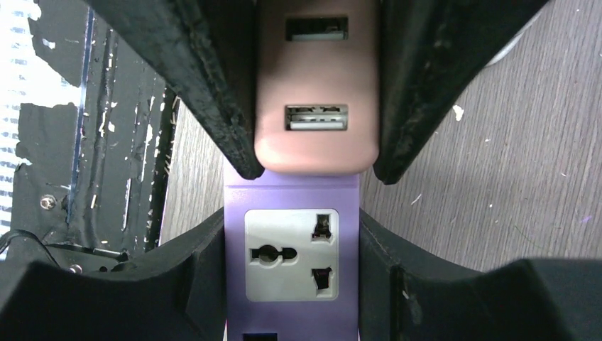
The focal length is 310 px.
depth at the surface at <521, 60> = 20 centimetres.
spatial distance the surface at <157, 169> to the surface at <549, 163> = 27 centimetres.
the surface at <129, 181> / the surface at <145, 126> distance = 4 centimetres.
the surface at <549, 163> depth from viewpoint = 20 centimetres.
